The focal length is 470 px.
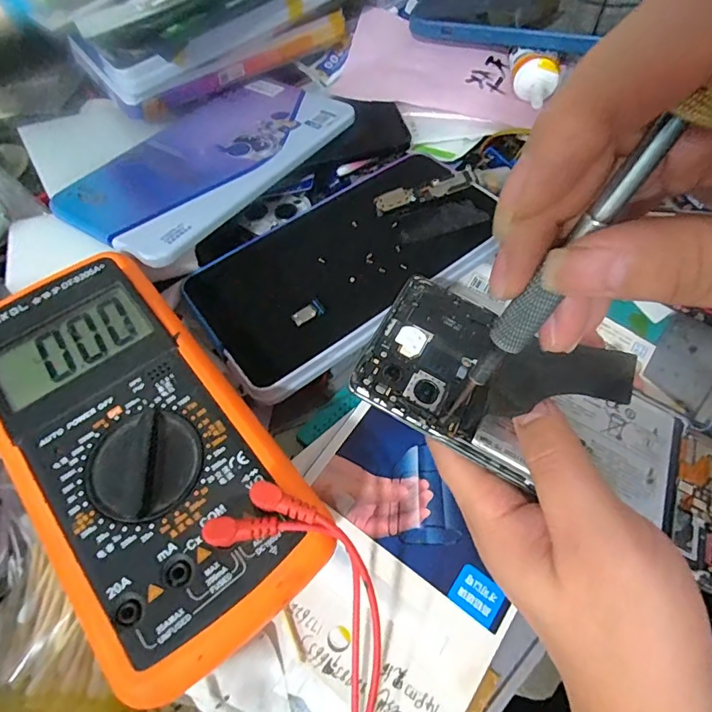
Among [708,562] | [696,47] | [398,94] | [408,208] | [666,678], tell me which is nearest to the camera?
[696,47]

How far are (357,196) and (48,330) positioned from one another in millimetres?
191

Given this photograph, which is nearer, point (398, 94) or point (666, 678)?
point (666, 678)

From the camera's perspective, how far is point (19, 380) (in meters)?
0.200

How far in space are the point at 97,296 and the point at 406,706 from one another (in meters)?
0.224

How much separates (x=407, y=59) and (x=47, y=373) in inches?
13.26

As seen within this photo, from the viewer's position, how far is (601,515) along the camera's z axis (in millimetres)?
154

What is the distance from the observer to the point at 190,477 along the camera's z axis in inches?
7.17

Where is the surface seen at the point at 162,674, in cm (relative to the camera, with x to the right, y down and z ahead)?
(-6.2, 10.2, 15.2)

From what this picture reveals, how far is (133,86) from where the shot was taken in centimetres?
29.6

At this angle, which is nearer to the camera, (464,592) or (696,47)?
(696,47)

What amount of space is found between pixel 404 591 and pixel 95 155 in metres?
0.314

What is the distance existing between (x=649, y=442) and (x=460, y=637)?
118 mm

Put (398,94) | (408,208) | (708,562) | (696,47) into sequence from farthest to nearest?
(398,94), (408,208), (708,562), (696,47)

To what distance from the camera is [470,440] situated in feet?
0.623

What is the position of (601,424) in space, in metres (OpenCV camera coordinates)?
(0.107, 0.030, 0.206)

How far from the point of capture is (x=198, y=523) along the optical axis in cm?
17.3

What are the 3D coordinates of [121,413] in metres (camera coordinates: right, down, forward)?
(-0.097, 0.024, 0.195)

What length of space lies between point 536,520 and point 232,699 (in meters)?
0.140

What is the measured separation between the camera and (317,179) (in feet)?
1.082

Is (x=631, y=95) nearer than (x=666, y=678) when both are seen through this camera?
Yes

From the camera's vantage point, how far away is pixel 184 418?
0.194m

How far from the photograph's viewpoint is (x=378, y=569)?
21.5 centimetres
